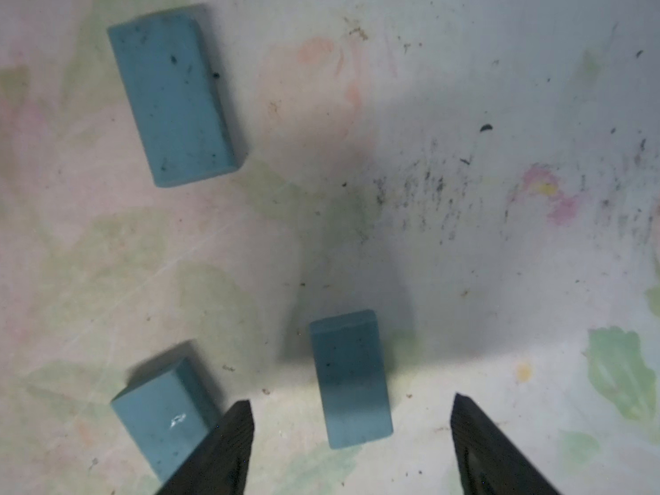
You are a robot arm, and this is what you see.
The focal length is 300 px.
> I need the blue eraser @ x=345, y=336 at the blue-grey eraser @ x=165, y=409. Do I move it left or right in the picture?
left
> Is the blue eraser @ x=345, y=336 narrow enough to fit in the gripper, which opens to 4cm? True or false?
true
